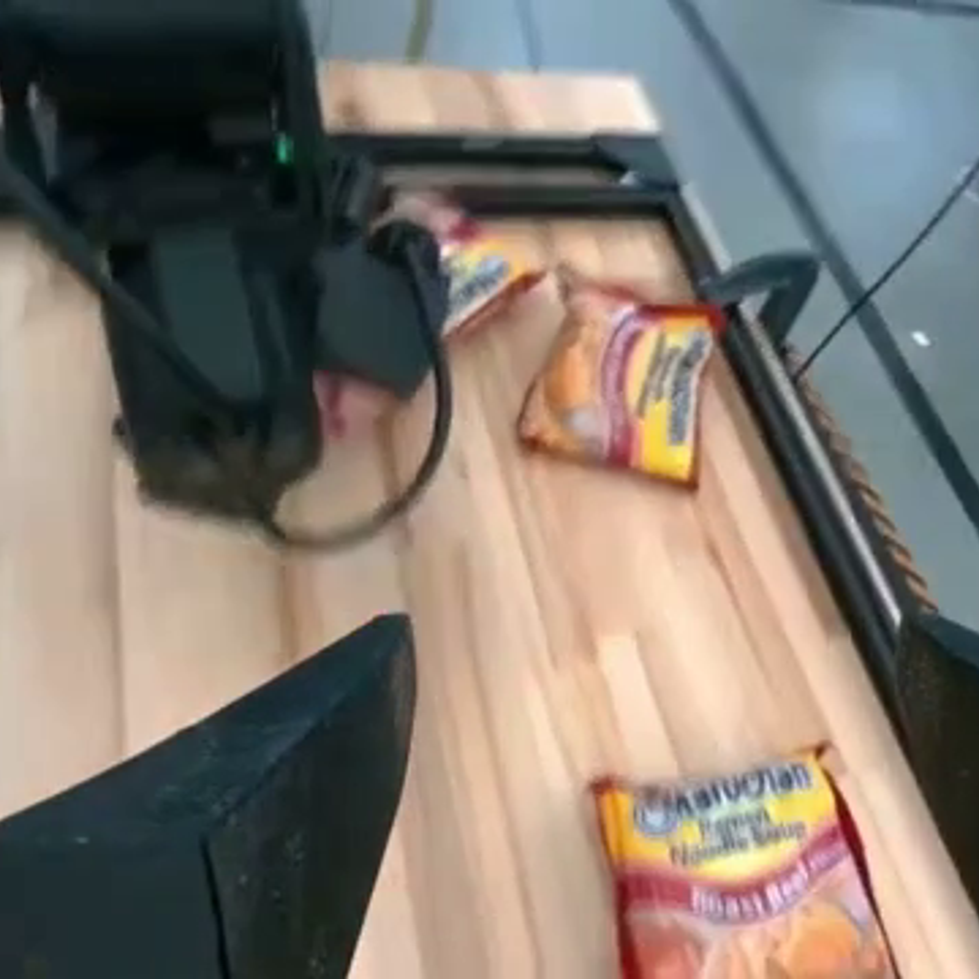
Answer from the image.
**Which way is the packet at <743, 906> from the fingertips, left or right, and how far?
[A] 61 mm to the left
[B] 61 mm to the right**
[B] 61 mm to the right

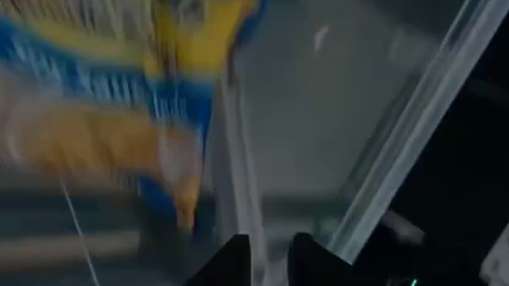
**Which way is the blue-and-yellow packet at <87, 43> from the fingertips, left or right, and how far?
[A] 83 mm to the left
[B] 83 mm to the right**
[A] 83 mm to the left

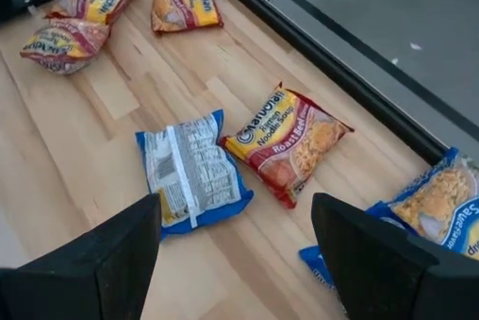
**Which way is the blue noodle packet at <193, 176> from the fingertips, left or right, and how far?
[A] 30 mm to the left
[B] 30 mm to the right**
[A] 30 mm to the left

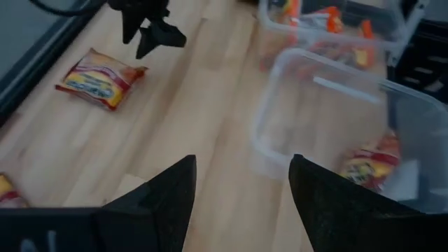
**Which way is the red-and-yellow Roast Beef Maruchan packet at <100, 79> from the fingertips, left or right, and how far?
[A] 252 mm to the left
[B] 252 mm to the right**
[A] 252 mm to the left

